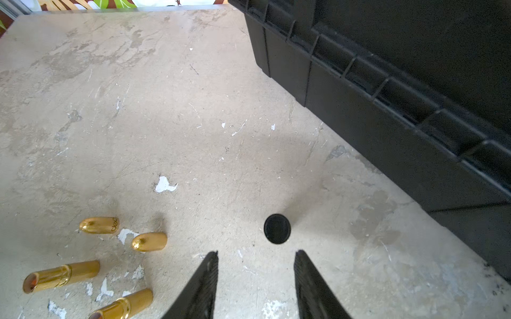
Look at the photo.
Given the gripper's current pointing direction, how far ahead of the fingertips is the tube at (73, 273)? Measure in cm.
Approx. 5.7 cm.
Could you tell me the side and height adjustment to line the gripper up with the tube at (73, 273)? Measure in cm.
The move is 19.6 cm left and 10.1 cm down.
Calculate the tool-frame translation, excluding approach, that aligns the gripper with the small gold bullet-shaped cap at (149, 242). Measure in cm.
In the gripper's own frame, pointing the fingers straight at the small gold bullet-shaped cap at (149, 242) calls for a shift of 11.4 cm left and 7.3 cm down.
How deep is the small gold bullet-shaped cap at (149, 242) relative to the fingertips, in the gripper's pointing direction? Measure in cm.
Roughly 7.2 cm.
